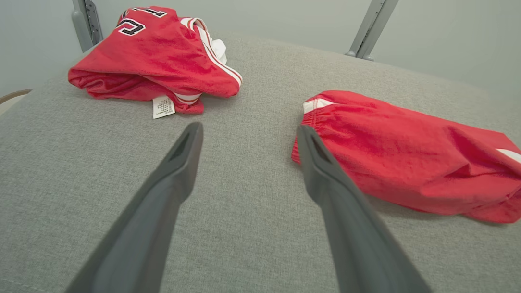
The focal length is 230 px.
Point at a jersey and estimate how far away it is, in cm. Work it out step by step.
Location: (156, 57)
Edges: (100, 42), (239, 89)
Span in pixels = √((239 - 100)² + (89 - 42)²) = 147 px
Physical span ≈ 16.8 cm
Distance from the camera = focal length × physical span / span in pixels = 230 × 16.8 / 147 = 26.3 cm
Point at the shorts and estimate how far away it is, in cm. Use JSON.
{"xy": [415, 156], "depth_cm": 20.1}
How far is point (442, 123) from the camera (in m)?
0.216
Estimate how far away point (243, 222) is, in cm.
20.7
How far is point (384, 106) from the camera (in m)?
0.246
